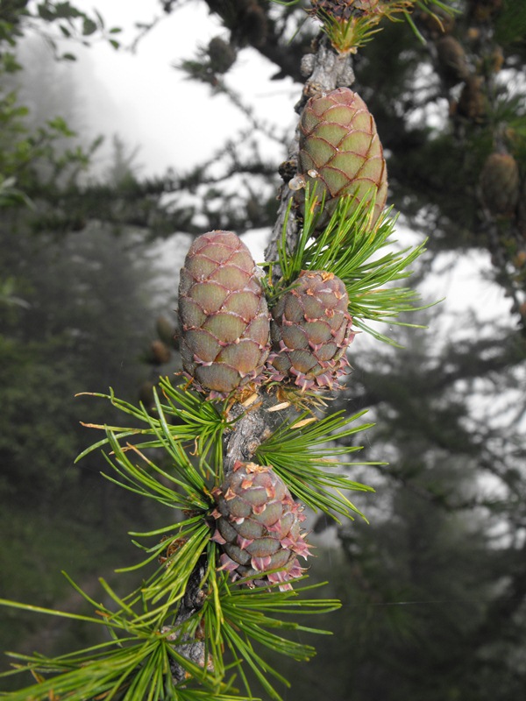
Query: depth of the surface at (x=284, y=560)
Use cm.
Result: 23.7
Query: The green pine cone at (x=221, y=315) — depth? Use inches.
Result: 9.3
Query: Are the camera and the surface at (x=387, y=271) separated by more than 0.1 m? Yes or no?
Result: yes
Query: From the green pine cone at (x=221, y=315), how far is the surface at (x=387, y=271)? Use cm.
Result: 8.4
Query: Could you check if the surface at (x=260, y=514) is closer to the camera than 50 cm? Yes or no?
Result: yes
